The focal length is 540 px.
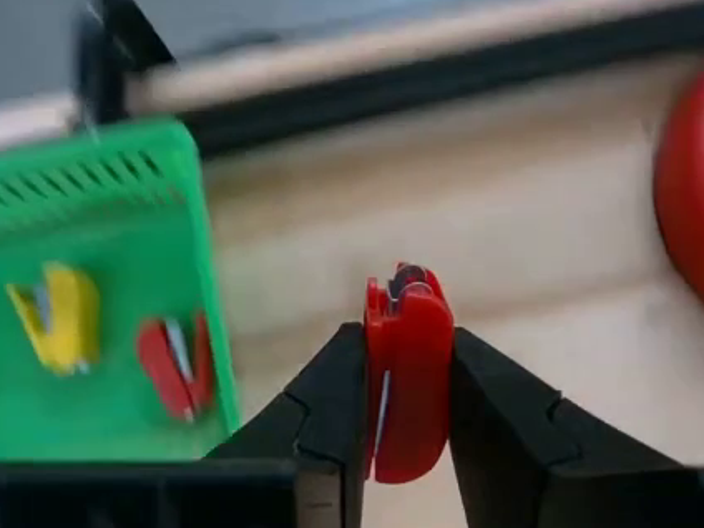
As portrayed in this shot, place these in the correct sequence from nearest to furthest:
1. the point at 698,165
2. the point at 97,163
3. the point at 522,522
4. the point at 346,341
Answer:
the point at 522,522 → the point at 346,341 → the point at 97,163 → the point at 698,165

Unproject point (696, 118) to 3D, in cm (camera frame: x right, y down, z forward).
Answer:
(13.8, -5.8, 21.3)

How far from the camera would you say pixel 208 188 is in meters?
0.230

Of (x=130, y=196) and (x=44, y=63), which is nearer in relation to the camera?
(x=130, y=196)

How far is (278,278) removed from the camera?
22.5 cm

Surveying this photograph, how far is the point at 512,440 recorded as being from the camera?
0.071 meters

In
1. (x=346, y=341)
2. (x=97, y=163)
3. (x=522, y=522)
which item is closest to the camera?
(x=522, y=522)

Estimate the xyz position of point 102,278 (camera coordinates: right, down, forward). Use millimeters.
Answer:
(-104, 6, 223)

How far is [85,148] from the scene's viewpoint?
0.568 feet

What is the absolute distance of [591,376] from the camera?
0.219 meters

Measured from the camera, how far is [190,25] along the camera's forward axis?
116.6cm

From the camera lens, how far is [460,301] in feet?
0.733

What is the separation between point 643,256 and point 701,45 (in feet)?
0.321

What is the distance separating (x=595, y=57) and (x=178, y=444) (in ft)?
0.786

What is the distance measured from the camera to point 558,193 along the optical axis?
0.753 ft

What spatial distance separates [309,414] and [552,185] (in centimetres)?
19.2

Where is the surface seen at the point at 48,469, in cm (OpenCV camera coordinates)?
(-2.1, 1.4, 3.6)

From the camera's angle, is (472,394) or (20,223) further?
(20,223)

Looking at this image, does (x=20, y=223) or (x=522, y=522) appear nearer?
(x=522, y=522)

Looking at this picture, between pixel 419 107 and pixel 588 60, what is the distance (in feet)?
0.255

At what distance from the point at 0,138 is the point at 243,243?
4.52 inches

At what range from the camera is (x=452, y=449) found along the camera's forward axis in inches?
3.85

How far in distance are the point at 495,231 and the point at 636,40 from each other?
10.5 cm
